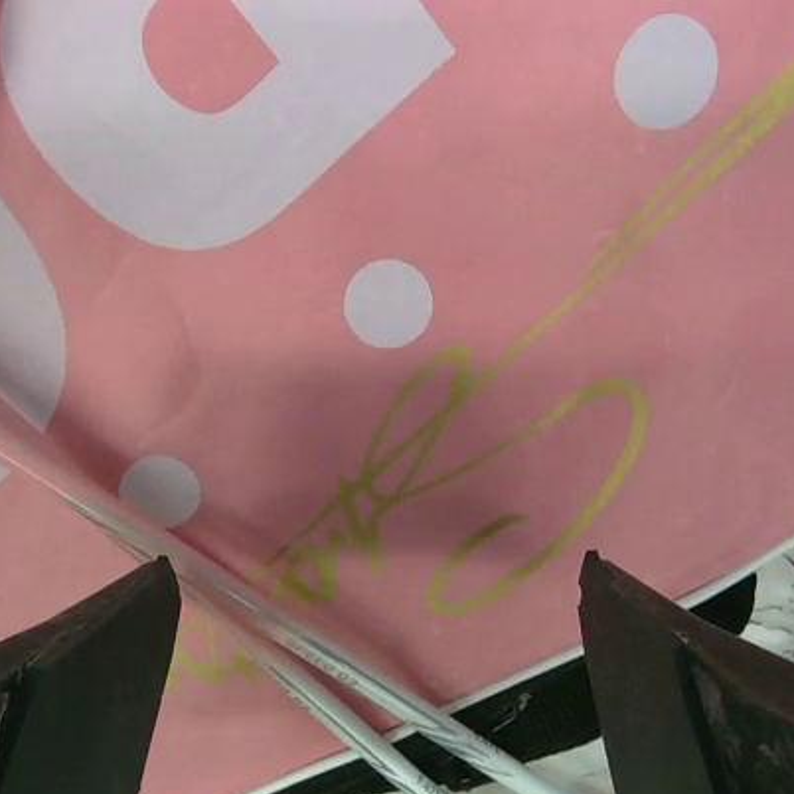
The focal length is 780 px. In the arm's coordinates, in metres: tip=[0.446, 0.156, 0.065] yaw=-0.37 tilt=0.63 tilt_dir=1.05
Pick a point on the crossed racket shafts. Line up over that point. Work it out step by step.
Crossed racket shafts: at (324, 652)
Spot straight below the gripper: (366, 527)
Gap right in the picture ~ -0.010 m
Gap up in the picture ~ -0.023 m
Picture right, in the arm's axes = (cos(yaw), sin(yaw)) = (cos(-0.37), sin(-0.37)) = (0.932, -0.362)
Picture up, in the arm's axes = (-sin(yaw), cos(yaw)) = (0.362, 0.932)
Move = gap right * picture right + gap up * picture up = -0.010 * (0.932, -0.362) + (-0.023) * (0.362, 0.932) = (-0.018, -0.018) m
Goal = tip + move = (0.446, 0.156) + (-0.018, -0.018) = (0.428, 0.138) m
Distance to move = sqrt((-0.018)**2 + (-0.018)**2) = 0.025 m
Already lined up (within 0.02 m)? 0.025 >= 0.02, so no
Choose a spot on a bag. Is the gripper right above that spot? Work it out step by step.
Bag: at (561, 257)
Spot straight below the gripper: (366, 527)
Gap right in the picture ~ 0.043 m
Gap up in the picture ~ 0.061 m
Picture right, in the arm's axes = (cos(yaw), sin(yaw)) = (cos(-0.37), sin(-0.37)) = (0.932, -0.362)
Picture up, in the arm's axes = (-sin(yaw), cos(yaw)) = (0.362, 0.932)
Move = gap right * picture right + gap up * picture up = 0.043 * (0.932, -0.362) + 0.061 * (0.362, 0.932) = (0.062, 0.041) m
Goal = tip + move = (0.446, 0.156) + (0.062, 0.041) = (0.508, 0.197) m
Distance to move = sqrt(0.062**2 + 0.041**2) = 0.074 m
Lined up (within 0.02 m)? 0.074 >= 0.02, so no
